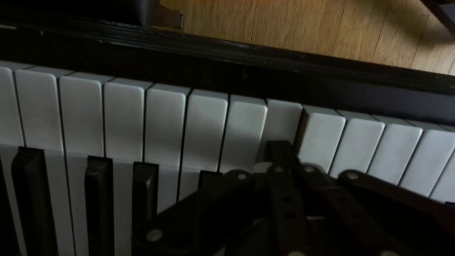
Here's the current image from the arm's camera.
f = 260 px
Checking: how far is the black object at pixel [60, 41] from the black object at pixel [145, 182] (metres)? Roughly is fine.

0.10 metres

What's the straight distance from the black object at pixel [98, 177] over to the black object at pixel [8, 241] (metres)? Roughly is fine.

0.09 metres

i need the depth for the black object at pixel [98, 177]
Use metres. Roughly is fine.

0.16 metres

